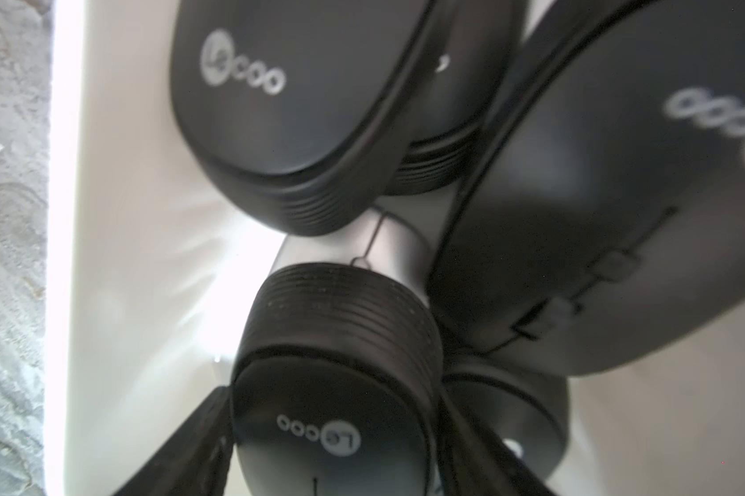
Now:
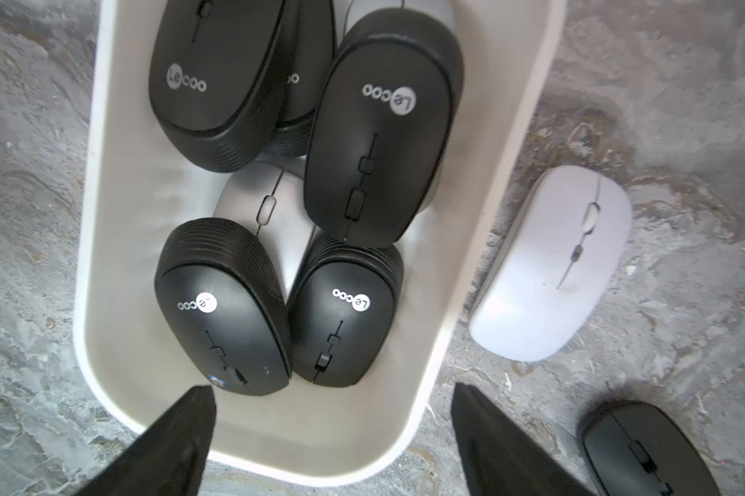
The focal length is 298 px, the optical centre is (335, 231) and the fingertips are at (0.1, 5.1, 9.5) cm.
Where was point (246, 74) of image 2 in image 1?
[374, 62]
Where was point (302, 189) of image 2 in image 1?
[426, 261]
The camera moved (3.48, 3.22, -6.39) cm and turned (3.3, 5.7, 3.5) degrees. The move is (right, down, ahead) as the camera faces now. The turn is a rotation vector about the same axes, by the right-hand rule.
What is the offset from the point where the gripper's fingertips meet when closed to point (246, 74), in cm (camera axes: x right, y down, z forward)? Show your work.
Match in image 1: (374, 62)
Lens distortion: small
With the camera's turn undone = (374, 62) rotated by (-3.3, -5.7, -3.5) degrees = (334, 84)
Parallax in x = 334 - 246 = 88 px
Pixels from centre = 334 - 335 = -1 px
Depth = (focal length * move right - pixels from centre * move ahead) / parallax = (298 * 3.48 - (-1) * (-6.39)) / 88 = (1037.04 - 6.39) / 88 = 1030.65 / 88 = 11.7 cm
Right of the camera ~ -3.5 cm
Down from the camera ~ -5.8 cm
From the fingertips = (right, down, depth) - fingertips = (-3.5, -5.8, 11.7) - (0.1, 5.1, 9.5) = (-3.6, -10.9, 2.2) cm
Between the fingers? no
